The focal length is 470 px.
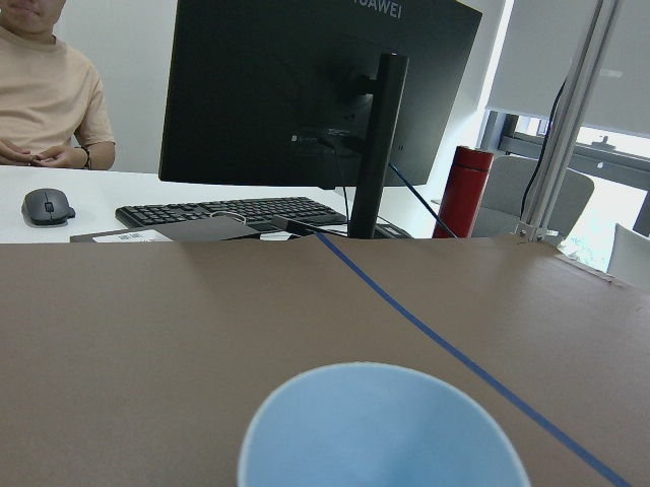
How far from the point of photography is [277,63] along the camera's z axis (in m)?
0.598

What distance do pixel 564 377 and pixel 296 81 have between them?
0.468m

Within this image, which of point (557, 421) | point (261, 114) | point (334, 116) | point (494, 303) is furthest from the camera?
point (334, 116)

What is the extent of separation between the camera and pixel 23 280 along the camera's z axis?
1.187ft

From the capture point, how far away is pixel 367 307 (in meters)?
0.427

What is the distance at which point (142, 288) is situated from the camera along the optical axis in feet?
1.259

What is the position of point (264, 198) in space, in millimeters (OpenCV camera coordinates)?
(-134, -96, 1034)

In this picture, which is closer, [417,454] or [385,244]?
[417,454]

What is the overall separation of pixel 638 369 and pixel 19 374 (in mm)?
473

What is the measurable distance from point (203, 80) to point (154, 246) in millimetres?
214

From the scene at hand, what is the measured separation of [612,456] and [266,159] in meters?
0.507

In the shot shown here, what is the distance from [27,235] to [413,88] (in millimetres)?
632

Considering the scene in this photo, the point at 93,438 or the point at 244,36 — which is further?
the point at 244,36

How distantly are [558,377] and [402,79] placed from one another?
420mm

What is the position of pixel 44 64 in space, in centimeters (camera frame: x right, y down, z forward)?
(-82.5, -52.2, 137.0)

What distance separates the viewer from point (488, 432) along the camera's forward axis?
0.184 m

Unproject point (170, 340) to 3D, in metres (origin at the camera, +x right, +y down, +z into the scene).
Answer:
(-0.107, 0.068, 0.323)

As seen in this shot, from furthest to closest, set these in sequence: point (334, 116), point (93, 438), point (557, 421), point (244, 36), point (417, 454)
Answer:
point (334, 116), point (244, 36), point (557, 421), point (93, 438), point (417, 454)

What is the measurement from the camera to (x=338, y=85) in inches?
26.23

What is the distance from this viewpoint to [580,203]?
180.4 cm

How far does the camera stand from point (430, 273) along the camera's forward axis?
53.8cm

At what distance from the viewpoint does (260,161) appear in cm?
64.5

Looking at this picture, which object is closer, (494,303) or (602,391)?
(602,391)
